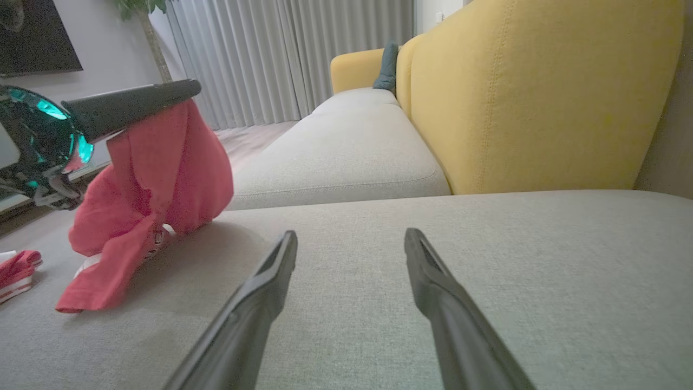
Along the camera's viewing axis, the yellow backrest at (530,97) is 40.9 cm out.
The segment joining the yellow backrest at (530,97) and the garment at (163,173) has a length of 51.5 cm.
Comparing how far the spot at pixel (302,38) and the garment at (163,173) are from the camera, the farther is the spot at pixel (302,38).
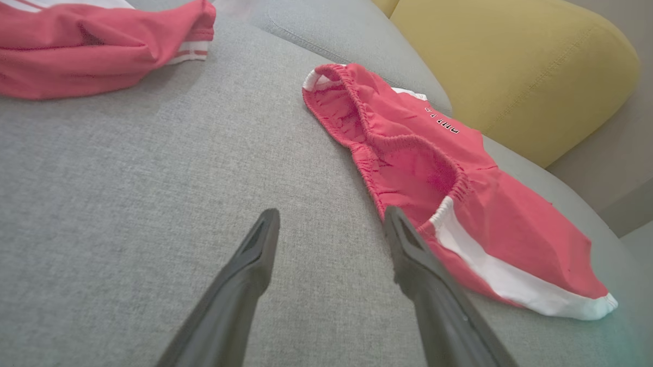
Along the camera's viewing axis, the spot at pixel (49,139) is 13.3 cm out.
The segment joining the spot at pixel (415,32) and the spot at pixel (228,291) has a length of 133.0 cm.
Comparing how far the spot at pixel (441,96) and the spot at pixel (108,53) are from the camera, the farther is the spot at pixel (441,96).
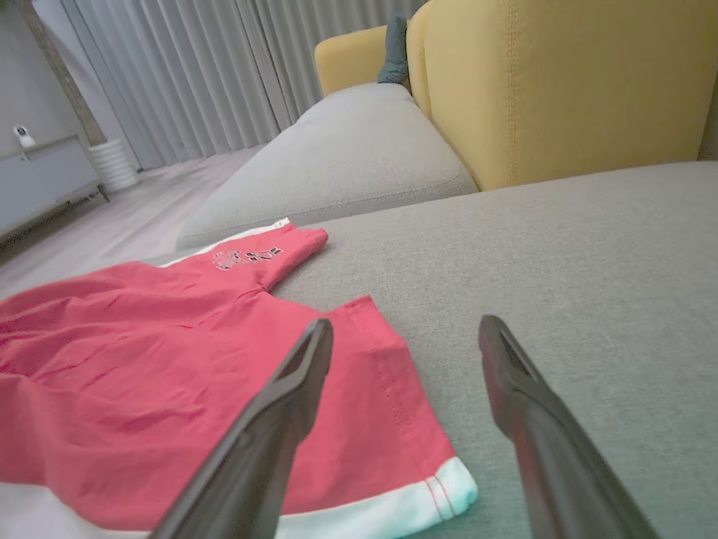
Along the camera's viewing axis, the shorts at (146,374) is 24.7 cm out.
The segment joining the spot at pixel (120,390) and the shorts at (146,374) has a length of 1.7 cm.
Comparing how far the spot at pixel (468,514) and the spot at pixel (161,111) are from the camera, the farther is the spot at pixel (161,111).
